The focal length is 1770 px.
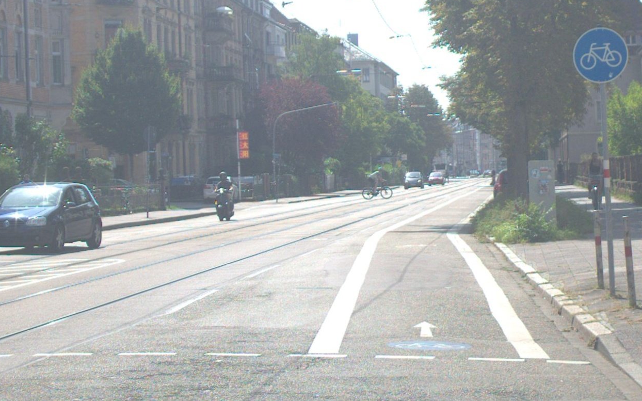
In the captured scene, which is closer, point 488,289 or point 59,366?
point 59,366

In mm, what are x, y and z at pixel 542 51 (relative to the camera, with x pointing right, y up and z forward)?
(5008, 3349, 39951)

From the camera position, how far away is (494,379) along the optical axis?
13.2m

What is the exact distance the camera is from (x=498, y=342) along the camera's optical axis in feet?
52.4

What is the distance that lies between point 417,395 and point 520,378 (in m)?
1.29

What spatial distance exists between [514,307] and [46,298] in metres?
6.10

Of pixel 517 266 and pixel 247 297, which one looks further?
pixel 517 266

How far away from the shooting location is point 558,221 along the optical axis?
1317 inches

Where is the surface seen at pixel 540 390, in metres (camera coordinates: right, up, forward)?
(1.56, -1.34, 12.55)

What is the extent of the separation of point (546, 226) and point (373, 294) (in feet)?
42.8

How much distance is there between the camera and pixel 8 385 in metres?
12.9

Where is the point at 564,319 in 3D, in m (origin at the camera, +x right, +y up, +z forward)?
(2.52, -1.22, 18.29)

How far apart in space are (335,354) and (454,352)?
104cm

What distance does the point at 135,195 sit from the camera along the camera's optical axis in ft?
234

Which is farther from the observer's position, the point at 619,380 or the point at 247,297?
the point at 247,297

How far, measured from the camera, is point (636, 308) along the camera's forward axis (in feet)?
57.7

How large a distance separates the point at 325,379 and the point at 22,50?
66135 millimetres

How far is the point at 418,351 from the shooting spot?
15.0 m

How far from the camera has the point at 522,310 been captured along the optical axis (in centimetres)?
1924

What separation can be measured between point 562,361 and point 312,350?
217 centimetres

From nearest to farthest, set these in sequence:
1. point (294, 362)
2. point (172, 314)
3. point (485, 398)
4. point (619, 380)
point (485, 398), point (619, 380), point (294, 362), point (172, 314)

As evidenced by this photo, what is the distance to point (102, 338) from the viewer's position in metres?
16.6

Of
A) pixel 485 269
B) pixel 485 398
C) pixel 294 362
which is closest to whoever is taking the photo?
pixel 485 398
